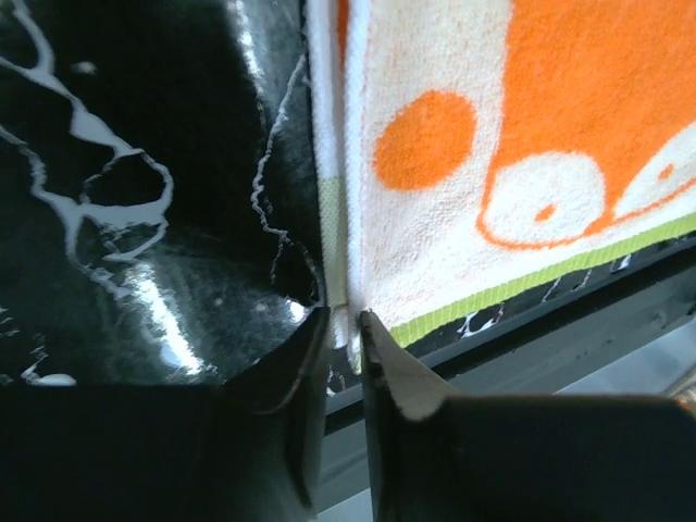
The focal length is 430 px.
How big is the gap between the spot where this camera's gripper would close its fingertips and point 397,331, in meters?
0.032

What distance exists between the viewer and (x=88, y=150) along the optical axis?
0.087 meters

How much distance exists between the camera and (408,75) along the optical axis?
3.96 inches

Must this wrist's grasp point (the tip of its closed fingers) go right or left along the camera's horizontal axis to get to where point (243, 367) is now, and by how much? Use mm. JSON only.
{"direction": "left", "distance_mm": 38}

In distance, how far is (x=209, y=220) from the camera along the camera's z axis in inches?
4.34

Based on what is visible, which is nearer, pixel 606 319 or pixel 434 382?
pixel 434 382

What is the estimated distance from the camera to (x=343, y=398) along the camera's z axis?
0.103 meters

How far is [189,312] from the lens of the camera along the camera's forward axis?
0.129 meters

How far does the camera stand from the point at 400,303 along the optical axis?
0.527 feet

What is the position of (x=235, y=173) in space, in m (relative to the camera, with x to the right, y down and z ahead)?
(-0.028, -0.023, 0.104)

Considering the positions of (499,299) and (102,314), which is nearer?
(102,314)

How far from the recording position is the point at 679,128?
0.540ft

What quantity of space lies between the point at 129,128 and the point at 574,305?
274 mm

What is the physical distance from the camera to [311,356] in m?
0.097

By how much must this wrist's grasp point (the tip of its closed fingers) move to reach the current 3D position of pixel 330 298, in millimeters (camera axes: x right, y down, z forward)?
(-5, -7, 1)

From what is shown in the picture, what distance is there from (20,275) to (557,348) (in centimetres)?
30.4

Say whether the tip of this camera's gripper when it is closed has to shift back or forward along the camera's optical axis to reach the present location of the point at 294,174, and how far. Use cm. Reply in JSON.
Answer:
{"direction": "back", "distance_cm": 3.7}

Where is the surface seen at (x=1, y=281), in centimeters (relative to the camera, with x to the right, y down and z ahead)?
(-8.0, 0.4, 9.7)

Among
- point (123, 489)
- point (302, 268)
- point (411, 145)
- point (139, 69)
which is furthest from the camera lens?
point (302, 268)

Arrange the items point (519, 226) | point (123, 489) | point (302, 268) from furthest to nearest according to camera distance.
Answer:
point (519, 226) > point (302, 268) > point (123, 489)

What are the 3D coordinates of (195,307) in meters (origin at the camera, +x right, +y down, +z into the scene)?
(-0.047, 0.013, 0.128)

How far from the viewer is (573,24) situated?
0.110 metres

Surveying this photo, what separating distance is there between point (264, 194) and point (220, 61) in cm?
3.5

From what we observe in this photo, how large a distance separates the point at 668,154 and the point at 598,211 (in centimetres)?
3.5

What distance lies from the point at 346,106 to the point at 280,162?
22mm

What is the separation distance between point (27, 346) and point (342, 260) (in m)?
0.090

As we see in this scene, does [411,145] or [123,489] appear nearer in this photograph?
[123,489]
